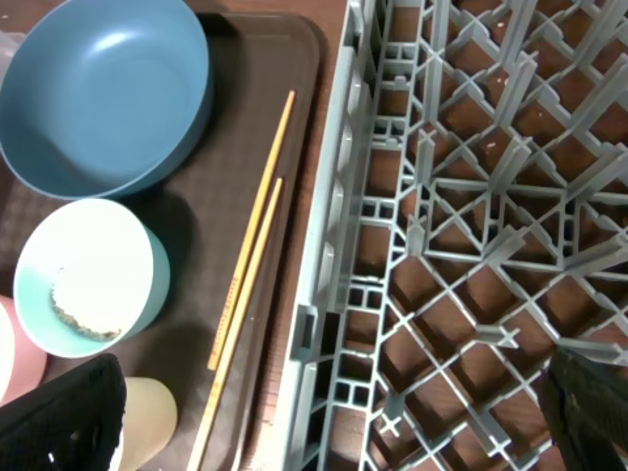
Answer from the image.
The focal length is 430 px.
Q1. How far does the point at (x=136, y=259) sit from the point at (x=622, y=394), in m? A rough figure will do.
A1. I'd say 0.35 m.

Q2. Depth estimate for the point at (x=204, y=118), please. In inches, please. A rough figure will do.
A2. About 14 in.

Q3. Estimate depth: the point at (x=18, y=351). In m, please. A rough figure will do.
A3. 0.33 m from the camera.

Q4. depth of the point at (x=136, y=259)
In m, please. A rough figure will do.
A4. Estimated at 0.36 m.

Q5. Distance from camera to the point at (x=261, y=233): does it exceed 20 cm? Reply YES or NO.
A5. YES.

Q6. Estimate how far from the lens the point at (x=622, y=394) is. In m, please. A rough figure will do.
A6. 0.07 m.

